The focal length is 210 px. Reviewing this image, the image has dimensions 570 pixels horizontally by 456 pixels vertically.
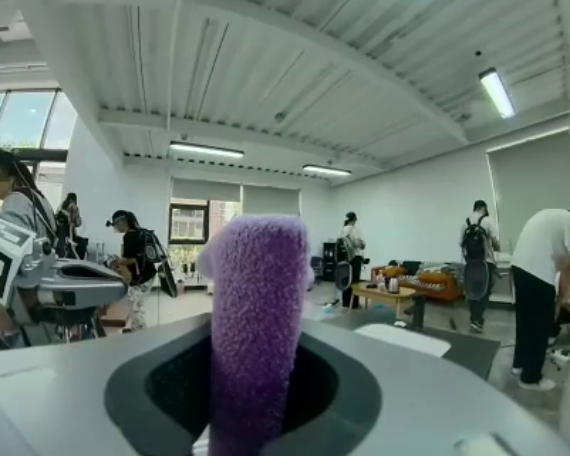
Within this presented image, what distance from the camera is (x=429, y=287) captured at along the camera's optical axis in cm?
338.4

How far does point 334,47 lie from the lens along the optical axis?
57.15 inches

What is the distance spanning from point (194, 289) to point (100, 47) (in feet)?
15.18

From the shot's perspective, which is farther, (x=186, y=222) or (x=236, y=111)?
(x=186, y=222)

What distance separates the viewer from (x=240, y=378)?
0.08m

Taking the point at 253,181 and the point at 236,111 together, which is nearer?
the point at 236,111

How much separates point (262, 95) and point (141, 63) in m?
1.41

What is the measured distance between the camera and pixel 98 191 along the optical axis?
349.2 centimetres

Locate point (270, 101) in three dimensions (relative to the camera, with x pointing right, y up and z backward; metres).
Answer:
(-0.141, 1.578, -2.418)

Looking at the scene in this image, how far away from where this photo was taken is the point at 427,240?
4117 millimetres

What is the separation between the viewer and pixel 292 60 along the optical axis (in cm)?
174.3

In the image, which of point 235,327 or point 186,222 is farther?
point 186,222

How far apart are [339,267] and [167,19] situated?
371.2 centimetres

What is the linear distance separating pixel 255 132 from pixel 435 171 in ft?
11.77

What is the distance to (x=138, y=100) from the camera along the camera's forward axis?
2034 mm

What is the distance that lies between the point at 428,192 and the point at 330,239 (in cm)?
299.1

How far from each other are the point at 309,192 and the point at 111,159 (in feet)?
16.20

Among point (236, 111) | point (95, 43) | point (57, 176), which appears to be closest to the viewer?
point (95, 43)

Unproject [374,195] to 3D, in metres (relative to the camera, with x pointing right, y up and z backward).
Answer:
(2.204, 0.764, -5.142)

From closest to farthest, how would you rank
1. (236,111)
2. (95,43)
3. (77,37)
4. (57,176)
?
1. (77,37)
2. (95,43)
3. (236,111)
4. (57,176)

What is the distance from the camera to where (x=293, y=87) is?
7.098 ft

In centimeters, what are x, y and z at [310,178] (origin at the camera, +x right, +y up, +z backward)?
(75.2, 141.2, -607.7)

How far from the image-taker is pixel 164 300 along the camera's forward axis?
351.7 cm
